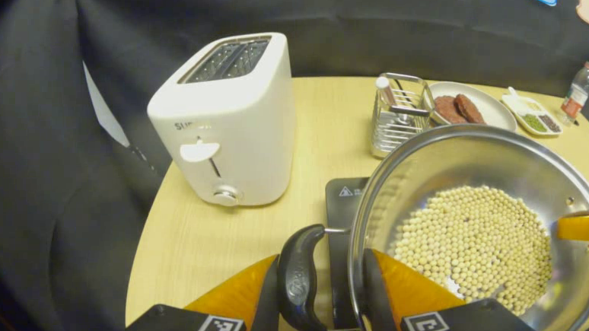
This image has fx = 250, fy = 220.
Q1. For this image, determine the depth of the spot at pixel [294, 306].
(A) 5.1 centimetres
(B) 10.5 centimetres
(C) 21.7 centimetres
(D) 2.5 centimetres
A1. B

Q2. For this image, determine the depth of the spot at pixel [195, 173].
(A) 37.9 centimetres
(B) 23.6 centimetres
A2. B

Q3. For this image, determine the depth of the spot at pixel [514, 192].
(A) 26.5 centimetres
(B) 18.6 centimetres
A3. B

Q4. For this image, determine the depth of the steel pot @ [479, 178].
(A) 72.5 centimetres
(B) 20.6 centimetres
(C) 38.6 centimetres
A4. B

Q5. For this image, determine the depth of the spot at pixel [182, 128].
(A) 18.6 centimetres
(B) 8.7 centimetres
A5. A

Q6. For this image, determine the depth of the spot at pixel [326, 49].
(A) 12.2 centimetres
(B) 44.5 centimetres
(C) 23.3 centimetres
(D) 85.1 centimetres
A6. B

Q7. What depth does the camera see the spot at pixel [461, 279] at?
(A) 30.2 centimetres
(B) 60.7 centimetres
(C) 7.5 centimetres
(D) 15.1 centimetres
A7. D

